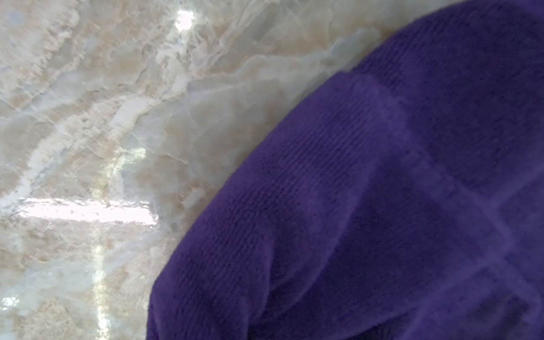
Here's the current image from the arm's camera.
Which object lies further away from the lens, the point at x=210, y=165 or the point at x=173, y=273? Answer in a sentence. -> The more distant is the point at x=210, y=165.
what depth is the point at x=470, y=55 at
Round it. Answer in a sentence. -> It's about 4 inches away.
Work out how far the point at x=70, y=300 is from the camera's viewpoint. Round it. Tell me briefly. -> Estimated at 5 inches.
